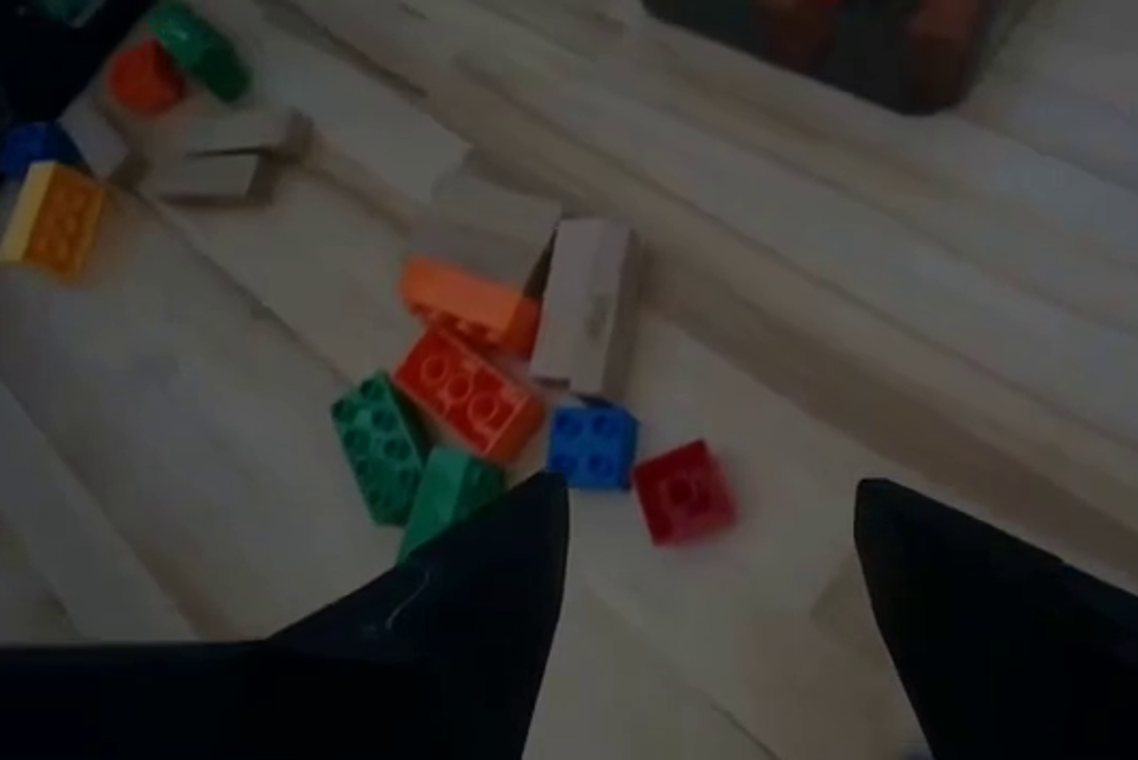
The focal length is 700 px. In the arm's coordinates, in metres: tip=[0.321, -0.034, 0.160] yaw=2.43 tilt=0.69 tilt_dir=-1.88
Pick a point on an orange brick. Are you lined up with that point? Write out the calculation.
Orange brick: pixel (465, 392)
Going straight down, the gripper lands at: (819, 540)
Error right in the picture ≈ -0.146 m
Error up in the picture ≈ 0.064 m
Picture right, in the arm's axes = (cos(yaw), sin(yaw)) = (cos(2.43), sin(2.43)) = (-0.757, 0.653)
Picture up, in the arm's axes = (-sin(yaw), cos(yaw)) = (-0.653, -0.757)
Move = error right · picture right + error up · picture up = -0.146 · (-0.757, 0.653) + 0.064 · (-0.653, -0.757) = (0.069, -0.144) m
Target = tip + move = (0.321, -0.034) + (0.069, -0.144) = (0.390, -0.178) m
Distance to move = √(0.069² + (-0.144)²) = 0.160 m
Lined up (within 0.02 m)? 0.160 ≥ 0.02, so no
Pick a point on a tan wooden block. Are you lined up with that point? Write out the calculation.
Tan wooden block: pixel (266, 129)
Going straight down, the gripper lands at: (819, 540)
Error right in the picture ≈ -0.292 m
Error up in the picture ≈ 0.230 m
Picture right, in the arm's axes = (cos(yaw), sin(yaw)) = (cos(2.43), sin(2.43)) = (-0.757, 0.653)
Picture up, in the arm's axes = (-sin(yaw), cos(yaw)) = (-0.653, -0.757)
Move = error right · picture right + error up · picture up = -0.292 · (-0.757, 0.653) + 0.230 · (-0.653, -0.757) = (0.071, -0.365) m
Target = tip + move = (0.321, -0.034) + (0.071, -0.365) = (0.392, -0.399) m
Distance to move = √(0.071² + (-0.365)²) = 0.372 m
Lined up (within 0.02 m)? 0.372 ≥ 0.02, so no
